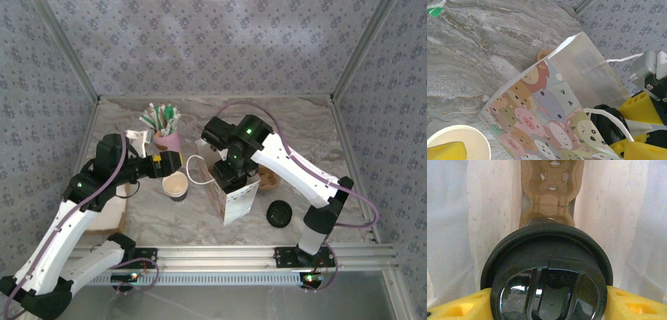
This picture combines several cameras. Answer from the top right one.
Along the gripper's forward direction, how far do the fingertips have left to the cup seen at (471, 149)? 0.120 m.
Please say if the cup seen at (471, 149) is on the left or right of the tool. Left.
